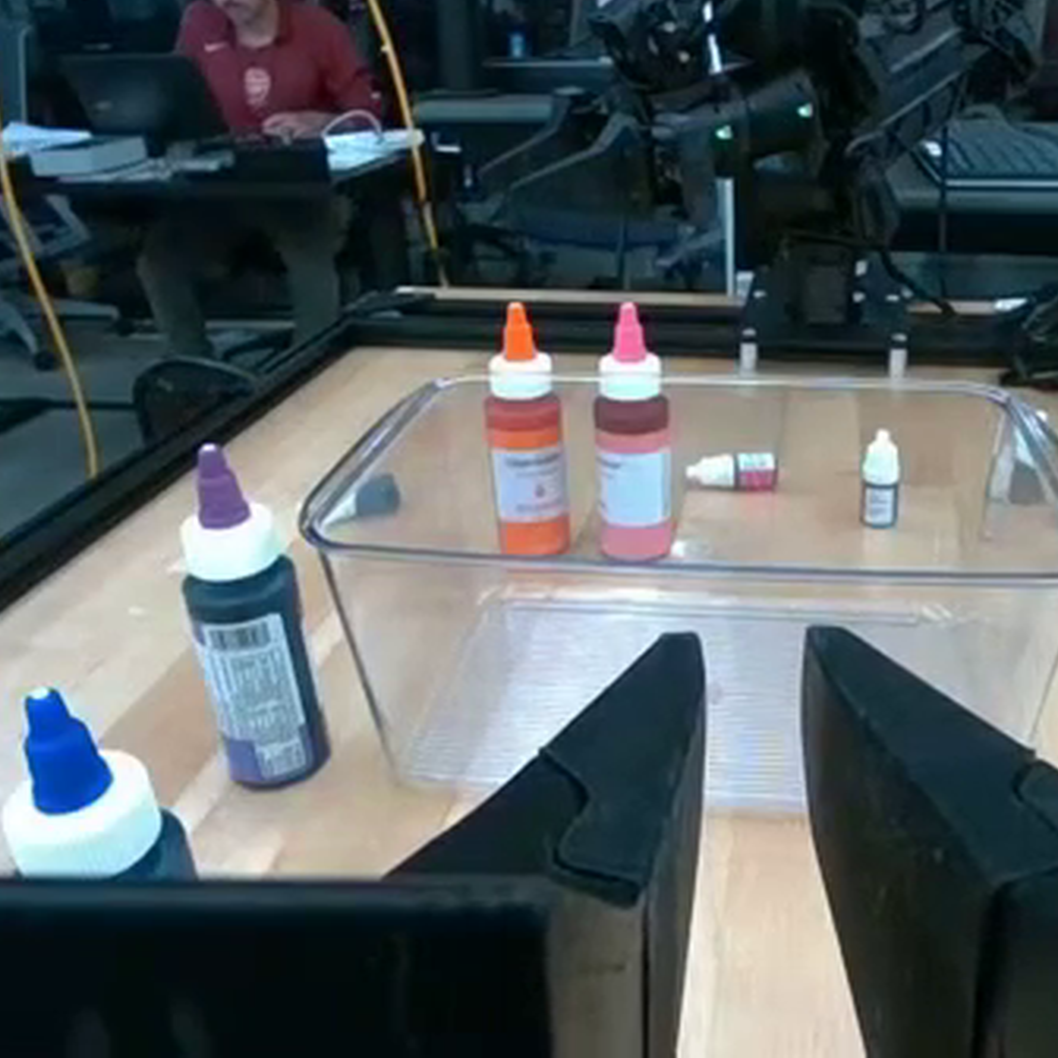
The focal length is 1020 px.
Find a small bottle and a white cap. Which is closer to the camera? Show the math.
Small bottle: pixel (521, 407), depth ≈ 46.0 cm
White cap: pixel (86, 842), depth ≈ 20.0 cm
Comparison: 20.0 < 46.0
Closer: white cap
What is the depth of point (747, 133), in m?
0.625
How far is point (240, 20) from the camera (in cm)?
219.2
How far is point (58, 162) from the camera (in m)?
2.016
